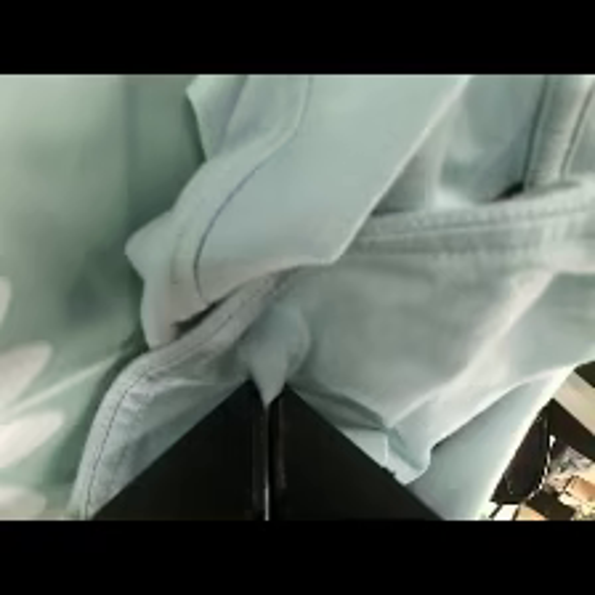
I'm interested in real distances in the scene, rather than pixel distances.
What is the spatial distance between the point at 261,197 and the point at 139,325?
0.052 m

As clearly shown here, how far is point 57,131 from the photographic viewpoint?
0.377ft

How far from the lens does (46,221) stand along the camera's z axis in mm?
122

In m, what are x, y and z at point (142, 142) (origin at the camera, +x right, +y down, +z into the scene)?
(-0.027, -0.034, 0.129)

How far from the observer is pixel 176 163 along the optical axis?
139mm

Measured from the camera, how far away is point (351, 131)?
12.0 cm

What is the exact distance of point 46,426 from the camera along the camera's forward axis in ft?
0.488

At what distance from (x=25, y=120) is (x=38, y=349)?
0.050 meters

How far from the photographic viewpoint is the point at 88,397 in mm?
155

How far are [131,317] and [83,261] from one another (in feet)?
0.075

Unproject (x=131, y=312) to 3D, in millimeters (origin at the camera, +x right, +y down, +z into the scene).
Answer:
(-34, 1, 151)

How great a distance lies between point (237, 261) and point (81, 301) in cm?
3.9

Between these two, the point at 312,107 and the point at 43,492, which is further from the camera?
the point at 43,492

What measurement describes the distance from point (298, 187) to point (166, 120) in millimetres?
33

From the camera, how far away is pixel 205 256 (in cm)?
12.3

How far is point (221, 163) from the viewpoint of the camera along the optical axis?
12.5 centimetres

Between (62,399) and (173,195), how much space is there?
54 millimetres

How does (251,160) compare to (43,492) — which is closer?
(251,160)

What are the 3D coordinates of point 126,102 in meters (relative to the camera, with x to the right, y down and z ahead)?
(-0.029, -0.039, 0.122)

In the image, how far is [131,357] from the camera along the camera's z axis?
0.158m
